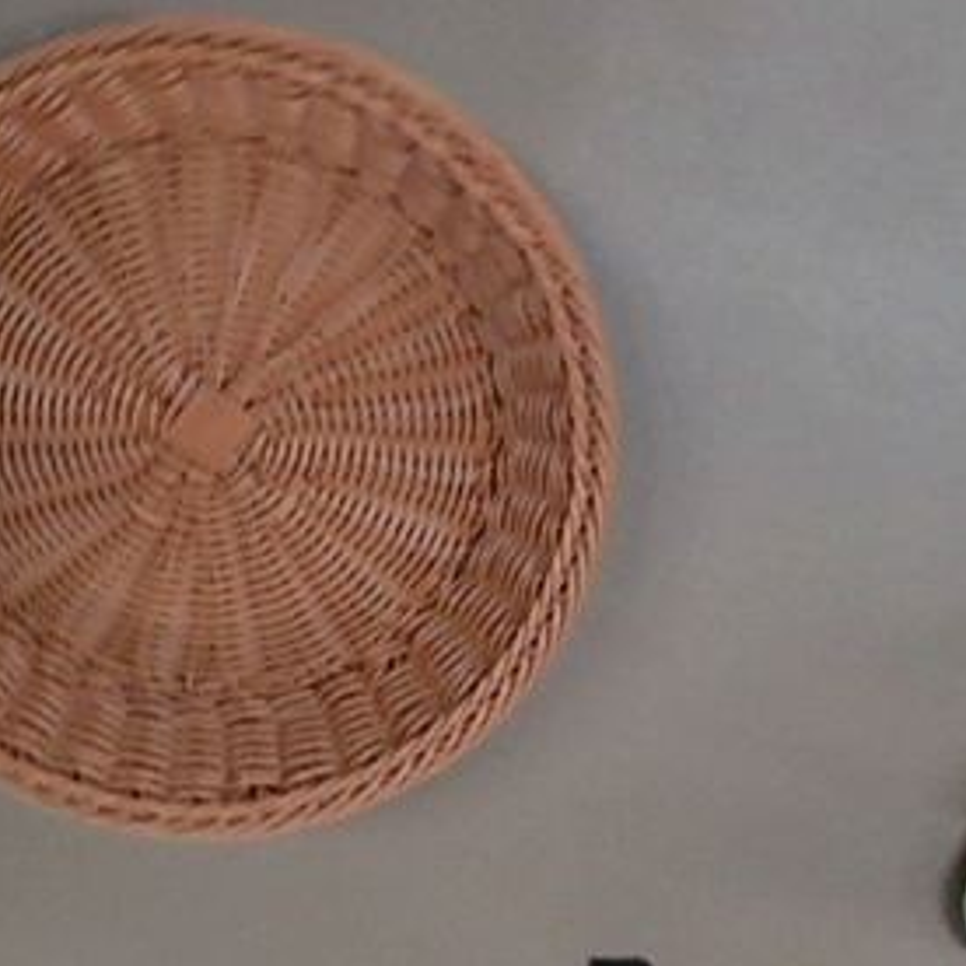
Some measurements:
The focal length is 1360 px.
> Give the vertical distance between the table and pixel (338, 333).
1.8 cm.
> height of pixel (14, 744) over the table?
4.9 cm.
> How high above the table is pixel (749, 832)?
0.0 cm.
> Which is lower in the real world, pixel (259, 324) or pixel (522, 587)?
Pixel (259, 324).
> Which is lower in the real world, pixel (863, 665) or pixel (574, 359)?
Pixel (863, 665).
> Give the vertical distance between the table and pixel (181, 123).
2.6 cm.
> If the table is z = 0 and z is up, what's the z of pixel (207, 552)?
1.6 cm.
